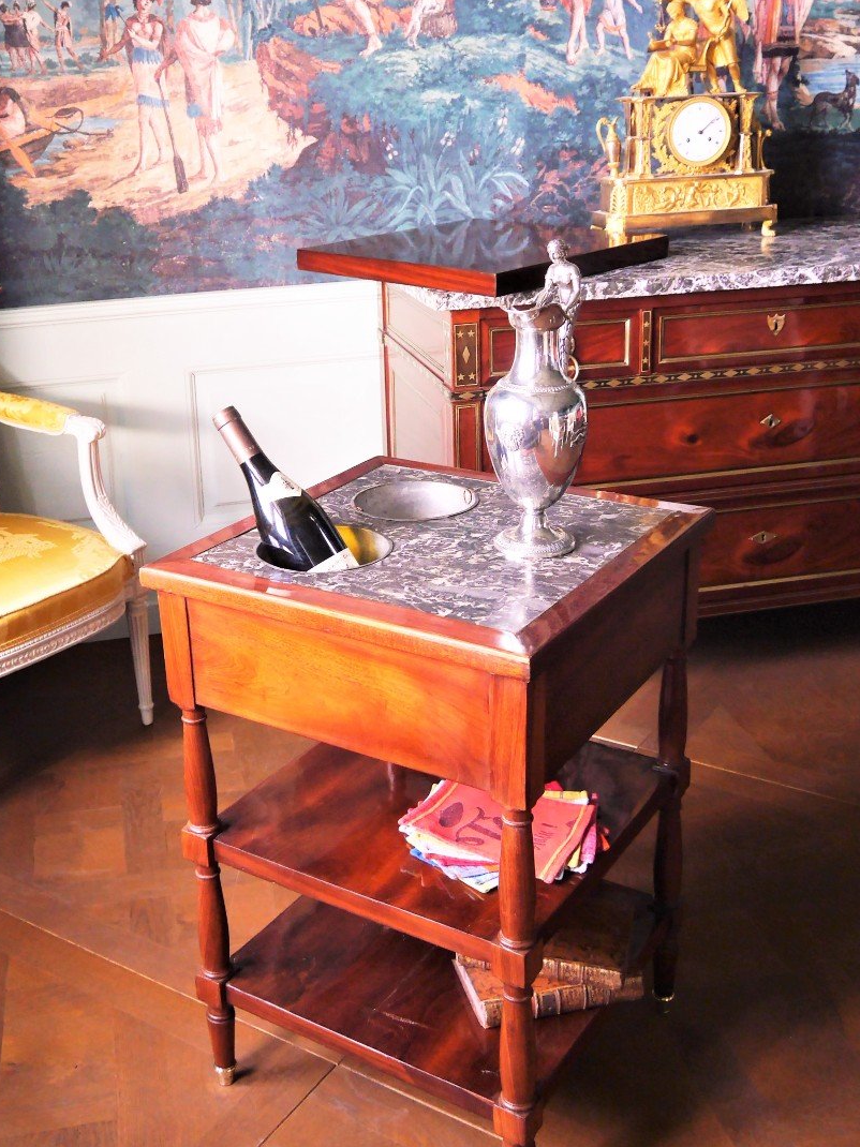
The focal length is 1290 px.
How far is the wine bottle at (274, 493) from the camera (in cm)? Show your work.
Edge pixels: (220, 410), (319, 573)
True span ~ 32.3 cm
Span in the image = sqrt((319 - 220)**2 + (573 - 410)**2) = 191 px
Depth = focal length * true span / span in the image = 1290 * 32.3 / 191 = 218.2 cm
